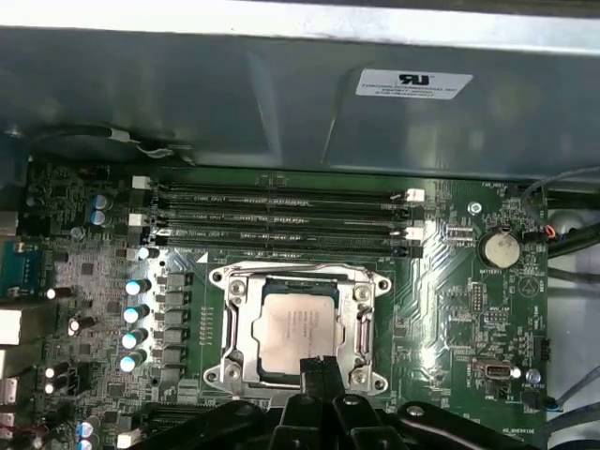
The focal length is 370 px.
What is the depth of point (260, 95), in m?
0.120
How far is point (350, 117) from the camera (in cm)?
13.5
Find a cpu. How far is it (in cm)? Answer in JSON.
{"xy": [295, 323], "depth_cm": 20.2}
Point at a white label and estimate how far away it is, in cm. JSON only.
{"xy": [413, 82], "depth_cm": 10.5}
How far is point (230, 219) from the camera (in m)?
0.212
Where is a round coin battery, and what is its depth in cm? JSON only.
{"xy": [499, 247], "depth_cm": 20.8}
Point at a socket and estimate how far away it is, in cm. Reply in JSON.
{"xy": [233, 323], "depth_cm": 20.5}
